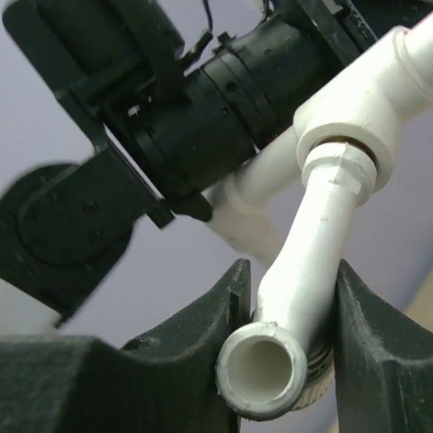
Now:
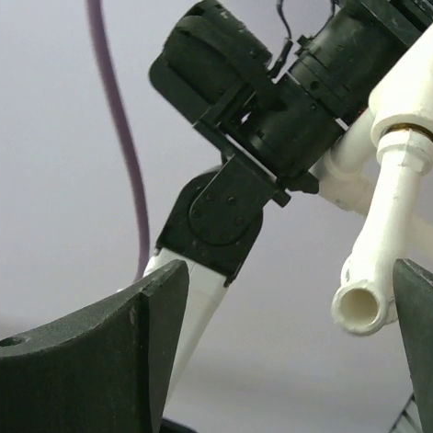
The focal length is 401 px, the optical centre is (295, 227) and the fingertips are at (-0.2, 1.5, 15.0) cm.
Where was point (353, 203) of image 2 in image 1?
[250, 243]
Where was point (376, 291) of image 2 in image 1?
[290, 343]
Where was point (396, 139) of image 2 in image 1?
[330, 151]
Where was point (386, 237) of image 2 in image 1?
[310, 269]
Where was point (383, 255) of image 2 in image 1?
[306, 292]
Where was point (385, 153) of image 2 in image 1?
[314, 168]
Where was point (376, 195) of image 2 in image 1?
[298, 217]
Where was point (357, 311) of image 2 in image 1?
[256, 375]
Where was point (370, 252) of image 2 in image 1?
[288, 285]
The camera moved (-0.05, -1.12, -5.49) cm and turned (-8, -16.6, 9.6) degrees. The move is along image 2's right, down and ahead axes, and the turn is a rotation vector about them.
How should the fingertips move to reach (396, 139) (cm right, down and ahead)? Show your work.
In image 1: (330, 151)
Lens distortion: small
With the camera's turn undone = (330, 151) rotated by (8, 16.6, -9.6) degrees = (437, 68)
Parallax in y = 68 - 139 = -71 px
Pixels from centre = 68 - 227 = -159 px
Depth = (focal length * move down - pixels from centre * move ahead) / parallax = (401 * (-1.12) - (-159) * (-5.49)) / (-71) = (-449.12 - 872.91) / (-71) = -1322.03 / (-71) = 18.6 cm
Right of the camera = (x - centre x) * depth / focal length = (396 - 295) * 18.6 / 401 = 4.7 cm
Down from the camera = (y - centre y) * depth / focal length = (139 - 227) * 18.6 / 401 = -4.1 cm
From the fingertips = (right, down, depth) - fingertips = (4.7, -4.1, 18.6) - (-0.2, 1.5, 15.0) = (4.9, -5.6, 3.6) cm
Is that point where the fingertips would close? no
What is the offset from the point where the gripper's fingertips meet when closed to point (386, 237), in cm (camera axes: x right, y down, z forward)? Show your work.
In image 1: (310, 269)
Lens distortion: small
With the camera's turn undone = (310, 269) rotated by (8, 16.6, -9.6) degrees = (433, 200)
Parallax in x = 433 - 386 = 47 px
Pixels from centre = 433 - 295 = 138 px
Depth = (focal length * move right - pixels from centre * move ahead) / parallax = (401 * (-0.05) - 138 * (-5.49)) / 47 = (-20.05 - (-757.62)) / 47 = 737.57 / 47 = 15.7 cm
Right of the camera = (x - centre x) * depth / focal length = (386 - 295) * 15.7 / 401 = 3.6 cm
Down from the camera = (y - centre y) * depth / focal length = (237 - 227) * 15.7 / 401 = 0.4 cm
From the fingertips = (right, down, depth) - fingertips = (3.6, 0.4, 15.7) - (-0.2, 1.5, 15.0) = (3.8, -1.1, 0.7) cm
Is that point where the fingertips would close? maybe
